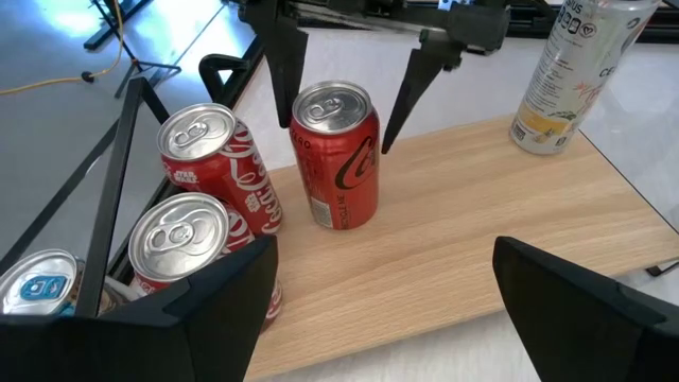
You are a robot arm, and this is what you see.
> What's the depth of the red can in this frame?
Roughly 231 mm.
> If I'm looking through this camera, how far away is the matt light-wood shelf?
302 mm.
> is the red can thinner than 100 mm across
Write 1 for yes and 0 for no.
1
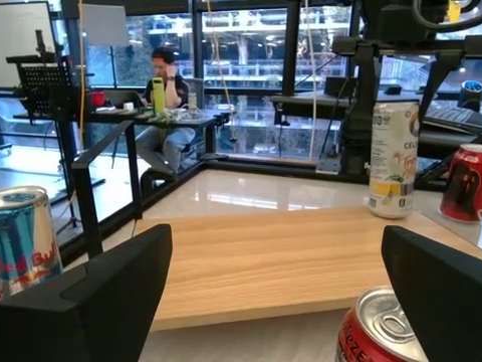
> What's the depth of the can in this frame?
Roughly 409 mm.
